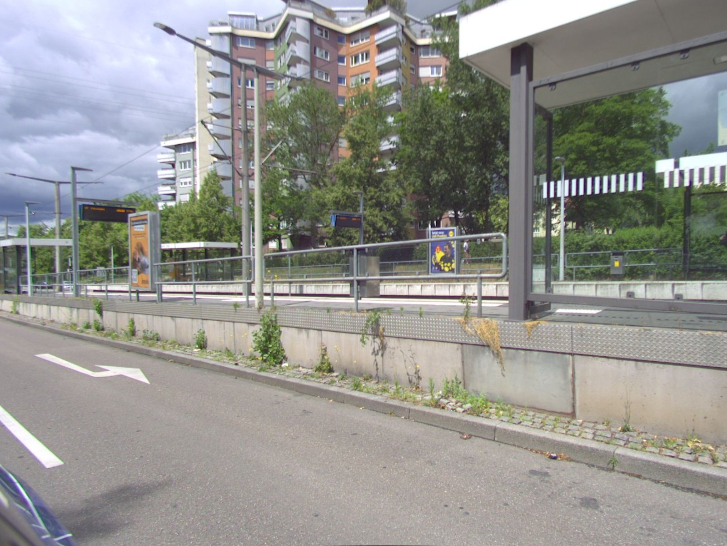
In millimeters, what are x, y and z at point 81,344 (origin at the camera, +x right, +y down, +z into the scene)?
(-6901, 1712, 11505)

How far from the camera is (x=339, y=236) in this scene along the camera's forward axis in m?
32.6

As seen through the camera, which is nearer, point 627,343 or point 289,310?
point 627,343

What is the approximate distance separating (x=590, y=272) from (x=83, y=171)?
22231 mm

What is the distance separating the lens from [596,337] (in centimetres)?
394

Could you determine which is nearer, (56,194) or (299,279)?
(299,279)

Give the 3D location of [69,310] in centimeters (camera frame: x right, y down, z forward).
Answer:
(-969, 120, 1551)

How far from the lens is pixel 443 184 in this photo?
32.2 m

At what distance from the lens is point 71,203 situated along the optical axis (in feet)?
50.2

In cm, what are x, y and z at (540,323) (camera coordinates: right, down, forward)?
(171, 47, 429)

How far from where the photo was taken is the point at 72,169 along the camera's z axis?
15265 millimetres

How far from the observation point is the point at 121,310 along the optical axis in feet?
39.5

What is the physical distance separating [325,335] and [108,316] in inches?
351

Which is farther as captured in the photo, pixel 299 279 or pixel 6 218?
pixel 6 218

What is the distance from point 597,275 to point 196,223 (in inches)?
1440

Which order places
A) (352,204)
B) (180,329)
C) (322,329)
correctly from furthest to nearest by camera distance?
(352,204), (180,329), (322,329)

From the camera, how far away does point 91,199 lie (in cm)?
1560

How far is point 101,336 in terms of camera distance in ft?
39.9

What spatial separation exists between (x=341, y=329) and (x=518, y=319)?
2548mm

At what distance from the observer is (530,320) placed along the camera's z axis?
442cm

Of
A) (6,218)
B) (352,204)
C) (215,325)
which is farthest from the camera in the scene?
(6,218)

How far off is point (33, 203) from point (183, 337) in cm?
1582

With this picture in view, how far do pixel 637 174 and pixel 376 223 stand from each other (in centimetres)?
2666
